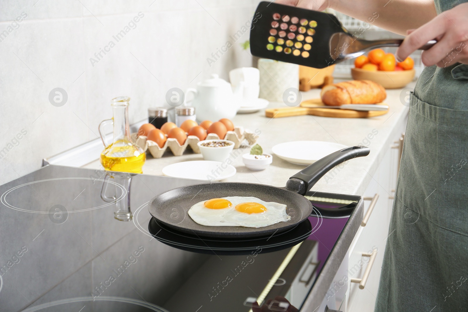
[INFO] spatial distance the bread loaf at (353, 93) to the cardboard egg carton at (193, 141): 0.6 m
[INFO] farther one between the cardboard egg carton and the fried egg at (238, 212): the cardboard egg carton
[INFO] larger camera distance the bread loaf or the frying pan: the bread loaf
